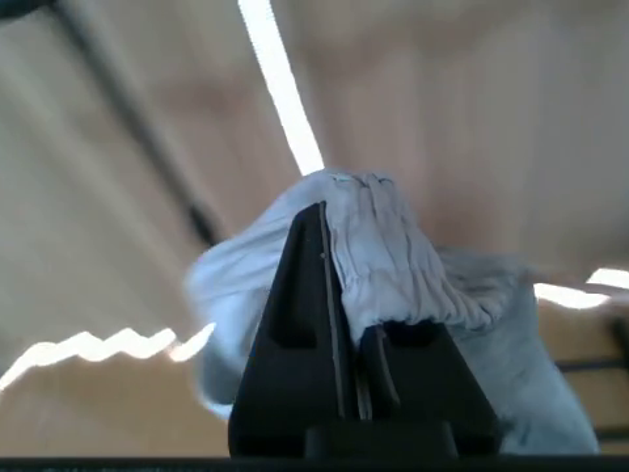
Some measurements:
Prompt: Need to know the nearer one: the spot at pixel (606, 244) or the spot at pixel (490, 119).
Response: The spot at pixel (490, 119).

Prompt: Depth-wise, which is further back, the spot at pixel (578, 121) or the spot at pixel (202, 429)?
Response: The spot at pixel (202, 429).

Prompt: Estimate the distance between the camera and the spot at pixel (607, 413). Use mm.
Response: 986 mm.

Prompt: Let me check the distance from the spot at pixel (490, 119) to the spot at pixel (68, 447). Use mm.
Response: 1511 mm.

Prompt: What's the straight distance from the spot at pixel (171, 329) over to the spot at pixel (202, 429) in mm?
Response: 352 mm.

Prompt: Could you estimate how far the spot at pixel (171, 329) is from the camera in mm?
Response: 1426 mm.

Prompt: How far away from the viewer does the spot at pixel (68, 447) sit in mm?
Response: 1313 mm.

